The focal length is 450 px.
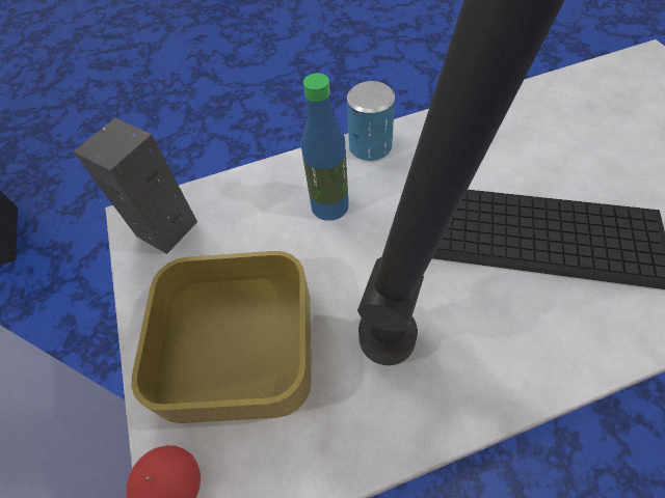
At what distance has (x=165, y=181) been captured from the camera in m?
0.62

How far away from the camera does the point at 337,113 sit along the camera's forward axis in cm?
210.1

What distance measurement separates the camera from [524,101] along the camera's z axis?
0.82 metres

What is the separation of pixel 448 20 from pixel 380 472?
8.294 feet

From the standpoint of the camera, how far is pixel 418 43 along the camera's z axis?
2363 millimetres

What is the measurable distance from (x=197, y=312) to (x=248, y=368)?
0.11 meters

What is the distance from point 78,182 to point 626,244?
203.9 centimetres

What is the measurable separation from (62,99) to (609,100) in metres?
2.44

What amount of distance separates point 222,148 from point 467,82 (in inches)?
75.27

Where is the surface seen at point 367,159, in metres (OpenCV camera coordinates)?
(0.058, -0.151, 0.759)

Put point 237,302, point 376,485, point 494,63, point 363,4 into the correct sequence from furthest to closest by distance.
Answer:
point 363,4, point 237,302, point 376,485, point 494,63

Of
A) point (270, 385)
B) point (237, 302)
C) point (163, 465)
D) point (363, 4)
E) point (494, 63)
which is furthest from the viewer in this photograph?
point (363, 4)

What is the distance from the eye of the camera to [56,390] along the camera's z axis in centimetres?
102.5

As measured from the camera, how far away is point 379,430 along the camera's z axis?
0.53 metres

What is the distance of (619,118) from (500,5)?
73.9 centimetres

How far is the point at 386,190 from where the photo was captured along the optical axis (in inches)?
28.75

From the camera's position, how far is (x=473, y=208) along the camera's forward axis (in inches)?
26.69

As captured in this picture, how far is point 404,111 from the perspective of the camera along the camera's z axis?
2.08 metres

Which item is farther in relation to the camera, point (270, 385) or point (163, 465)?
point (270, 385)

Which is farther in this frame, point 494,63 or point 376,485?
point 376,485

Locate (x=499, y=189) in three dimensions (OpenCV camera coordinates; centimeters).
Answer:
(26.4, -9.5, 71.6)

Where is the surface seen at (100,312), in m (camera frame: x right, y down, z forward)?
(-0.823, 0.226, 1.602)
